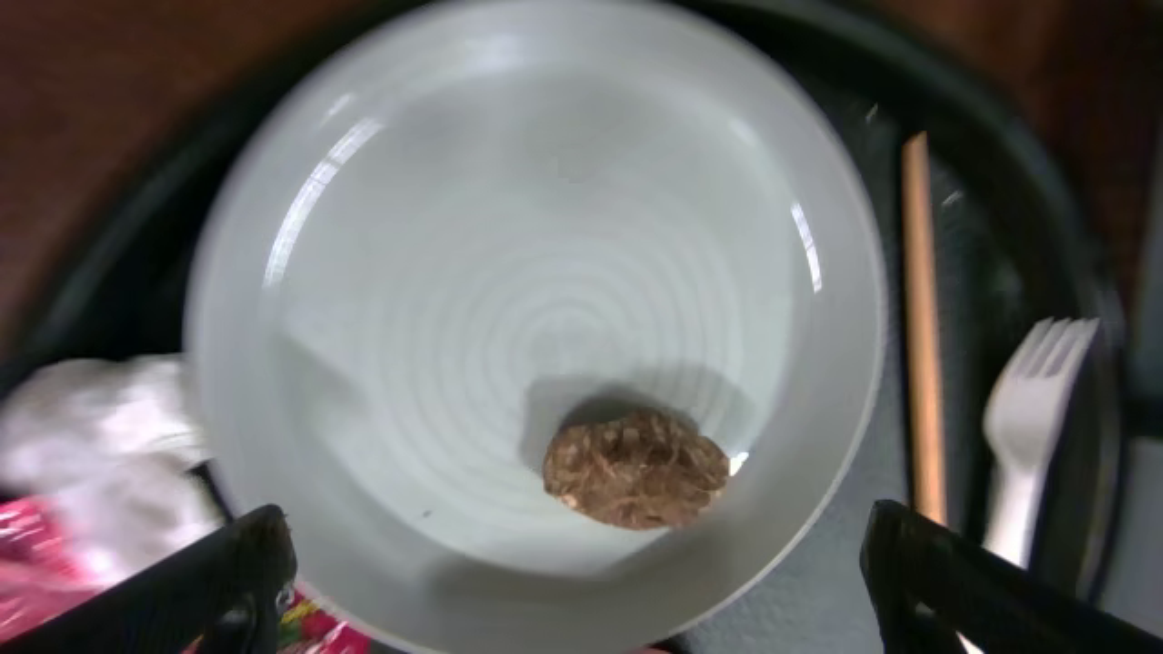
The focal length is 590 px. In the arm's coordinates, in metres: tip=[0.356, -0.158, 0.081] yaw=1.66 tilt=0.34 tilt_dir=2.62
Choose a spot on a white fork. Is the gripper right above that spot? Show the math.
White fork: pixel (1036, 382)
Spot straight below the gripper: (526, 389)
Error right in the picture ≈ 0.180 m
Error up in the picture ≈ -0.005 m
Picture right, in the arm's axes = (cos(yaw), sin(yaw)) = (cos(1.66), sin(1.66)) = (-0.089, 0.996)
Picture up, in the arm's axes = (-sin(yaw), cos(yaw)) = (-0.996, -0.089)
Move = error right · picture right + error up · picture up = 0.180 · (-0.089, 0.996) + (-0.005) · (-0.996, -0.089) = (-0.011, 0.180) m
Target = tip + move = (0.356, -0.158) + (-0.011, 0.180) = (0.345, 0.022) m
Length of the move = √((-0.011)² + 0.180²) = 0.180 m
Lined up (within 0.02 m)? 0.180 ≥ 0.02, so no
